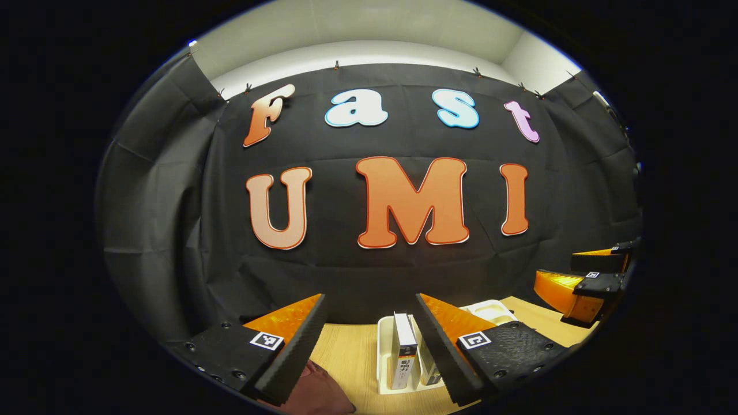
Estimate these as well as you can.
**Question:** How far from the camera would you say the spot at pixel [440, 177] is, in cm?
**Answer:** 45.2

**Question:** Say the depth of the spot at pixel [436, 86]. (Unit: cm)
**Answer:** 46.8

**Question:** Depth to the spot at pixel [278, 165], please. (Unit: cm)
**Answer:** 49.7

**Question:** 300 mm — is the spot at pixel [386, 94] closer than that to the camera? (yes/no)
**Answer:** No.

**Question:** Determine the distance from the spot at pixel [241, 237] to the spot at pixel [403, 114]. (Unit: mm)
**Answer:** 673

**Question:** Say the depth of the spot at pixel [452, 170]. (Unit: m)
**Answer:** 0.452

